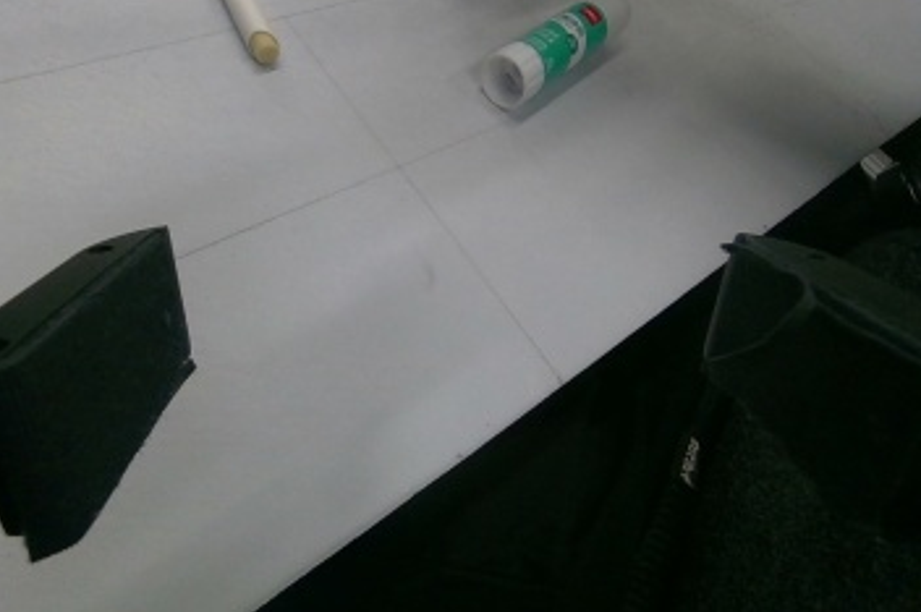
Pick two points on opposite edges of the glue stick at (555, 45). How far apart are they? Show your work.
Real span ≈ 2.1 cm
Edges: (543, 27), (569, 66)
Span in pixels = √((569 − 543)² + (66 − 27)²) = 47 px
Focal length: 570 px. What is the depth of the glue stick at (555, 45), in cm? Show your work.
Depth = focal length × real span / span in pixels = 570 × 2.1 / 47 = 25.5 cm
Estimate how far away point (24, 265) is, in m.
0.176
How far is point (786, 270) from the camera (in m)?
0.075
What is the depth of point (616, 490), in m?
0.247
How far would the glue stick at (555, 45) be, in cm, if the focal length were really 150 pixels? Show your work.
Depth = focal length × real span / span in pixels = 150 × 2.1 / 47 = 6.7 cm
